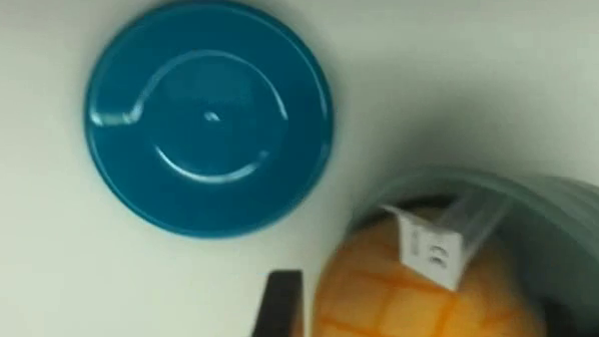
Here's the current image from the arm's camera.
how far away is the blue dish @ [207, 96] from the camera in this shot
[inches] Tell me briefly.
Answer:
In this image, the depth of the blue dish @ [207, 96] is roughly 11.4 in.
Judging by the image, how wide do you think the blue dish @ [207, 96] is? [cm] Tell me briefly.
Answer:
Measured across, the blue dish @ [207, 96] comes to 9.5 cm.
